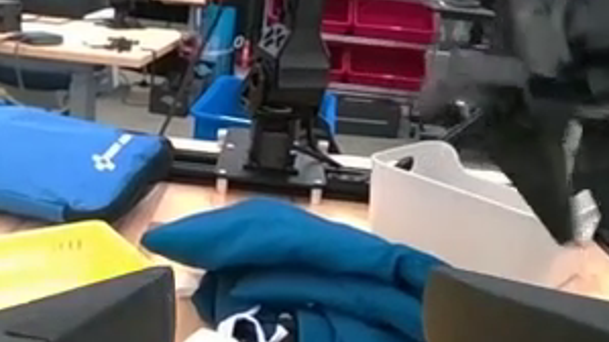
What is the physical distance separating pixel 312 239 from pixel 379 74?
11.558 ft

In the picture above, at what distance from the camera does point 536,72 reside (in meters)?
0.380

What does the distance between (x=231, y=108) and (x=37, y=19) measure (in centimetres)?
90.5

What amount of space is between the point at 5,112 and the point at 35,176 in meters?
0.117

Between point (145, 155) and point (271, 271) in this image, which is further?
point (145, 155)

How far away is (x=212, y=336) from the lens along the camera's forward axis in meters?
0.391

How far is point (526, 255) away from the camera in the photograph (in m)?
0.561

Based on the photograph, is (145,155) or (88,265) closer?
(88,265)

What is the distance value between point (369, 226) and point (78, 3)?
2.372 metres

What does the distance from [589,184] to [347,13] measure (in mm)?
3541

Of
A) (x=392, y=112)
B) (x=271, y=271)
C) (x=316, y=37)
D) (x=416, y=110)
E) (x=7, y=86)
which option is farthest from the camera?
(x=392, y=112)

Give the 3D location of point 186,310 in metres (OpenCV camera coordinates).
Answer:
(-0.089, 0.104, 0.483)

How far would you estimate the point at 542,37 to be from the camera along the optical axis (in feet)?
1.273

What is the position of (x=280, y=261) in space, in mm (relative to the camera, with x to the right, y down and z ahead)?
(-17, 58, 421)

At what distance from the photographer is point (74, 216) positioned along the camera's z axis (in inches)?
22.23

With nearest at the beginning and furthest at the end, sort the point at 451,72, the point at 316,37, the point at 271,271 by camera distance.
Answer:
the point at 451,72 → the point at 271,271 → the point at 316,37

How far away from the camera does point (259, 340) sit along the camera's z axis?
39.9 centimetres

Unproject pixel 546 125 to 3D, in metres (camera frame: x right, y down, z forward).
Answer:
(0.130, -0.025, 0.371)

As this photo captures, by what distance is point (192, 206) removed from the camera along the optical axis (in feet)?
2.248

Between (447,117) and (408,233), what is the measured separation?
0.256m

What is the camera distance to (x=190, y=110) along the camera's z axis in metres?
2.002

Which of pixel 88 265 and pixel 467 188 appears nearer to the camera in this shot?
pixel 88 265

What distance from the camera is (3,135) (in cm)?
61.9
